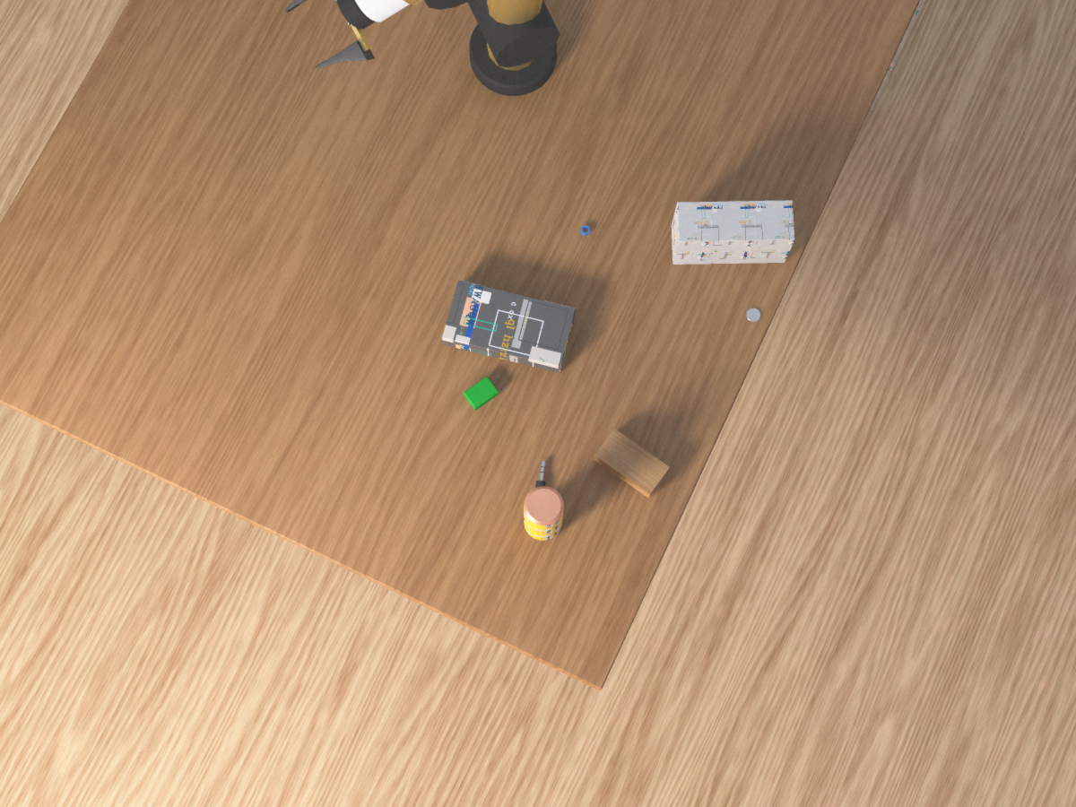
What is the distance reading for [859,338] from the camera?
332.7 centimetres

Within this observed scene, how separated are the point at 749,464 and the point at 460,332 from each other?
3.175 ft

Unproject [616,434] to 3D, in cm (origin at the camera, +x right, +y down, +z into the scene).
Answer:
(11.0, 4.3, 244.6)

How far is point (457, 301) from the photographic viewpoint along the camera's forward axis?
2.482 m

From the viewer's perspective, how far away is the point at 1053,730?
124.35 inches

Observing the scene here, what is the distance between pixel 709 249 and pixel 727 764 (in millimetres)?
1097

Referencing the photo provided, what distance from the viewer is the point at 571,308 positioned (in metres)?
2.481

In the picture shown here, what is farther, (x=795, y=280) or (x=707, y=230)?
(x=795, y=280)

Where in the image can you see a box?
[732, 231]

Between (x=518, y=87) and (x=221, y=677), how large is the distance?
1260 millimetres

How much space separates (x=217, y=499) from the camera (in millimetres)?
2452

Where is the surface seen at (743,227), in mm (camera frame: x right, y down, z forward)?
(287, -246, 2442)

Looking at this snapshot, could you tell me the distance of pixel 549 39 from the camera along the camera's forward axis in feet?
8.105

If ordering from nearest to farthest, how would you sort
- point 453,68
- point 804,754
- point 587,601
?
1. point 587,601
2. point 453,68
3. point 804,754

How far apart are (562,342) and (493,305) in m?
0.112

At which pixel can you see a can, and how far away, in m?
(543, 513), 2.314 m

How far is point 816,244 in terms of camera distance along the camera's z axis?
3371 mm

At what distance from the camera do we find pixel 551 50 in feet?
8.450

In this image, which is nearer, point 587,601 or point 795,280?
point 587,601
